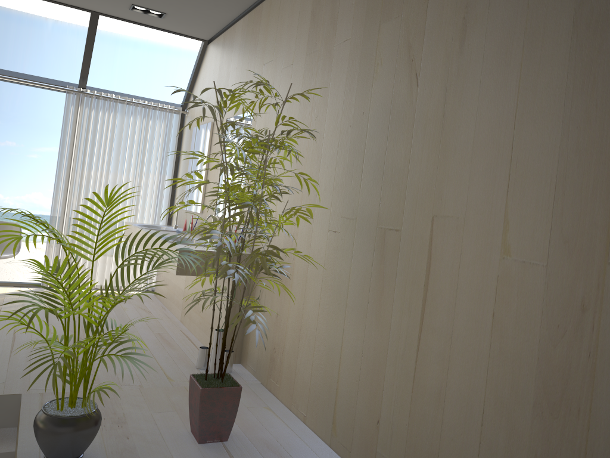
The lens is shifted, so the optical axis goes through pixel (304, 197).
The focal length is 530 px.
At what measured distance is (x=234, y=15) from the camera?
465 cm

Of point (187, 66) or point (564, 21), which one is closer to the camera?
point (564, 21)

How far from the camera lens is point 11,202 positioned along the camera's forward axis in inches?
564

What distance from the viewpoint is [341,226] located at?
2.72 meters

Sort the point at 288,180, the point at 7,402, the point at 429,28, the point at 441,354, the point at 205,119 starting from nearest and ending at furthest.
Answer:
the point at 441,354
the point at 429,28
the point at 7,402
the point at 288,180
the point at 205,119

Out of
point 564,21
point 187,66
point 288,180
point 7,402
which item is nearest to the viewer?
point 564,21

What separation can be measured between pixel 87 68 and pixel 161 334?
291 cm

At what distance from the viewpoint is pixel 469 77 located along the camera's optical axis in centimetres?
201

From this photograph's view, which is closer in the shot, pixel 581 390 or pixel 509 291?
pixel 581 390

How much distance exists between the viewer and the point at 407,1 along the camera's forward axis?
2.43 m

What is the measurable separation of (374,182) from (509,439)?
4.00 ft

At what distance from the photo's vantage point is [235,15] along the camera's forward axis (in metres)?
4.64

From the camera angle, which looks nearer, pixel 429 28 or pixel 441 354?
pixel 441 354

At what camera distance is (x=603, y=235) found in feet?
4.81

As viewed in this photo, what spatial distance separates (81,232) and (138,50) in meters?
11.2

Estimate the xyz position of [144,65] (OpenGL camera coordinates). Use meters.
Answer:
(-4.70, 3.84, -15.44)

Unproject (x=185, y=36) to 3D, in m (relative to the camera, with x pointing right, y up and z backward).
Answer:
(-1.22, 1.65, -5.39)

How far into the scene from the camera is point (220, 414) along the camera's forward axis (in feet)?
8.04

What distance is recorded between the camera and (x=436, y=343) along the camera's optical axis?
6.56 ft

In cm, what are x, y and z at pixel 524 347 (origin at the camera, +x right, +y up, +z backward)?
(69, -47, -165)

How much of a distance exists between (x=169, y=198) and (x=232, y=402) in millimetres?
3751

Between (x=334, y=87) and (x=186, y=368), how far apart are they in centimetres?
205

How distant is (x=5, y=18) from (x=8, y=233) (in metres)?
11.6
